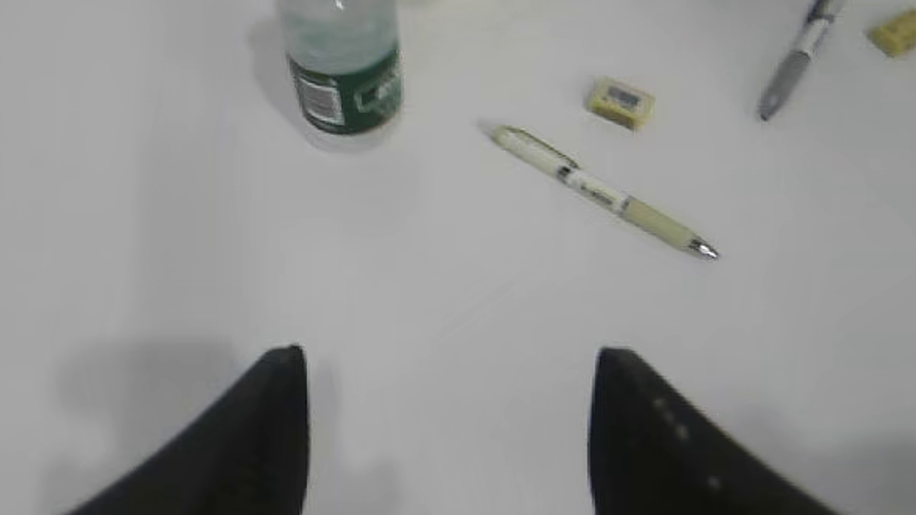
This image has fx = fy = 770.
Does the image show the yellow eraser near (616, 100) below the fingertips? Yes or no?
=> No.
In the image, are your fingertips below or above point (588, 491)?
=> Above.
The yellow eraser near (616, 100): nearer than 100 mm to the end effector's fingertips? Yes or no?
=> No.
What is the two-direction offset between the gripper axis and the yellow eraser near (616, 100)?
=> 102 mm to the right / 32 mm down.
